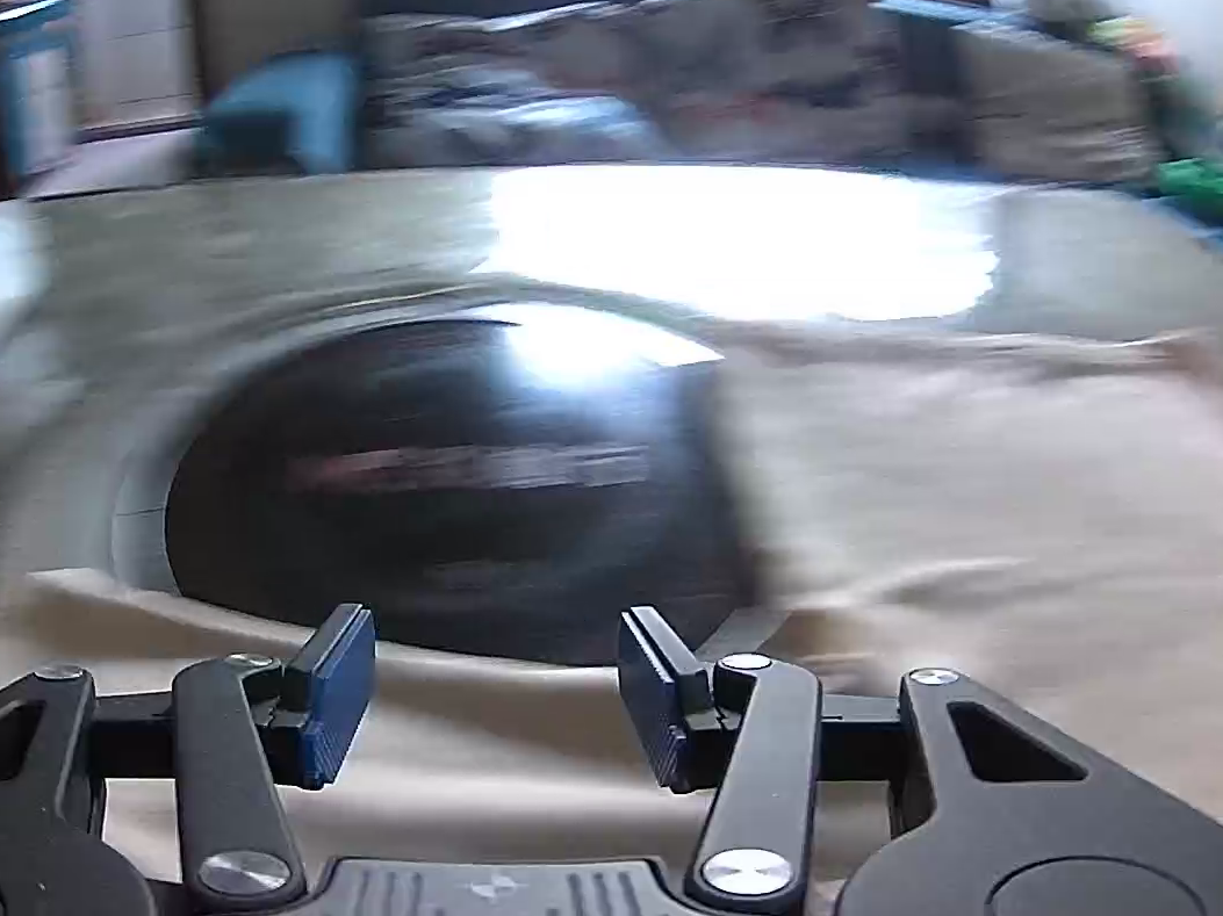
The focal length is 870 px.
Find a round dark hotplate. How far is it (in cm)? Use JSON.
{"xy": [501, 477], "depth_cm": 29.6}
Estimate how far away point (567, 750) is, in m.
0.200
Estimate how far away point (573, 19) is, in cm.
179.4
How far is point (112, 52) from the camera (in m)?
3.823
